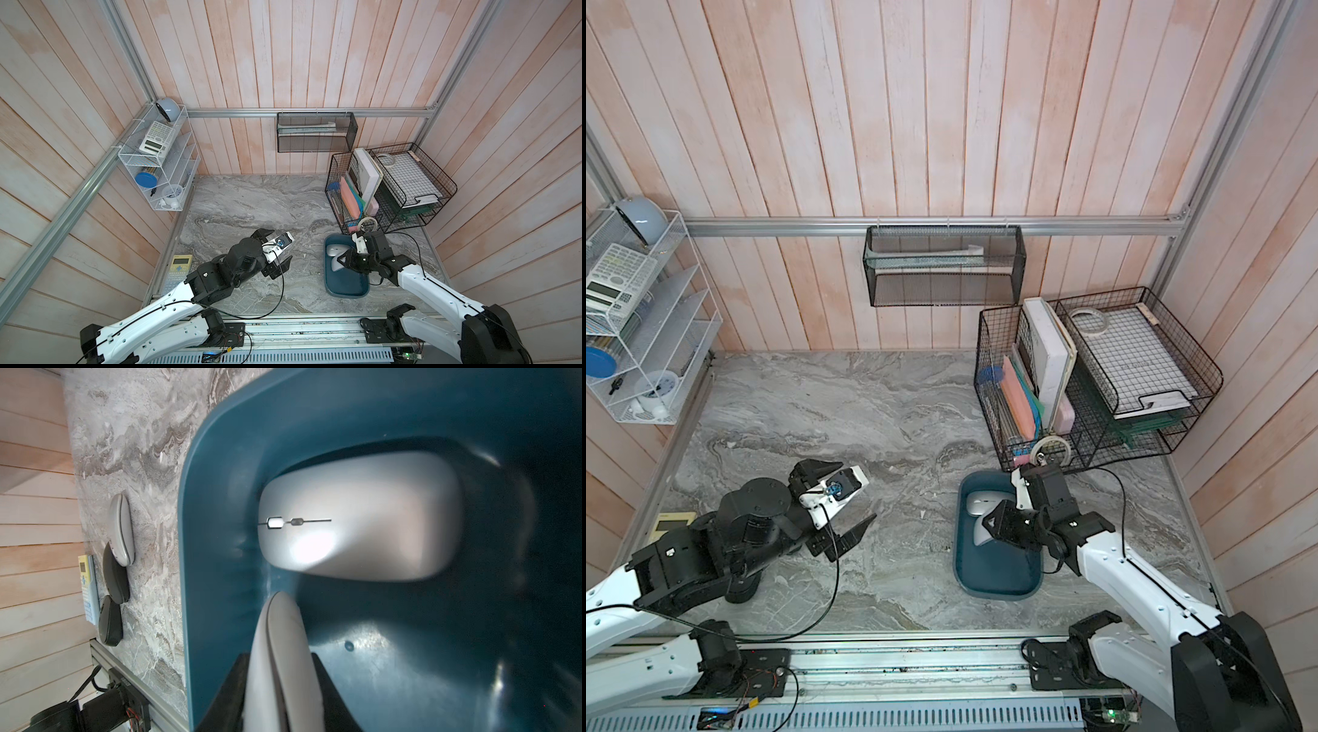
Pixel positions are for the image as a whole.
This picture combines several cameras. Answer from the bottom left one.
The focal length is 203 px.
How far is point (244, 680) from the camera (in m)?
0.073
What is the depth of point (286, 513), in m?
0.118
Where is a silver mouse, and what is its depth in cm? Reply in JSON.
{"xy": [362, 516], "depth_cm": 9.5}
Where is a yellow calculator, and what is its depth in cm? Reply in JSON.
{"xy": [86, 585], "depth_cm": 50.1}
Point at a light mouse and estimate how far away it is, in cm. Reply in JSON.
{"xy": [122, 530], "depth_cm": 31.6}
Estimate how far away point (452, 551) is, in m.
0.088
